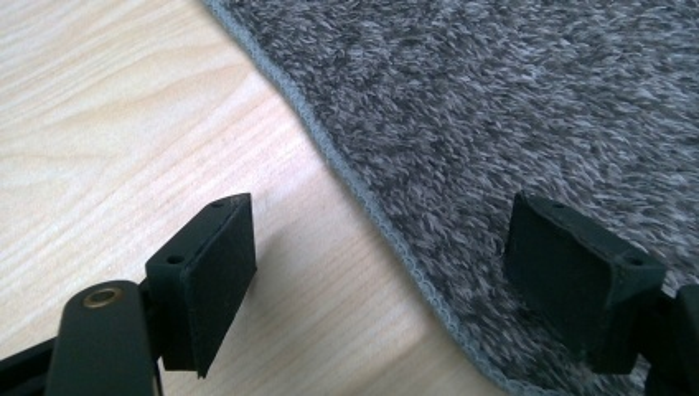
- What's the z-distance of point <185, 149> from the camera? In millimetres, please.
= 122
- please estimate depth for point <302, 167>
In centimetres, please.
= 11.8
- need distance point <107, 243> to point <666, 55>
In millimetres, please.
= 191
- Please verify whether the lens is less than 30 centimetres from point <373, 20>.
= yes
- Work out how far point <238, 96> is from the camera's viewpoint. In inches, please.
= 5.1
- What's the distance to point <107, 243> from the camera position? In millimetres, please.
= 111
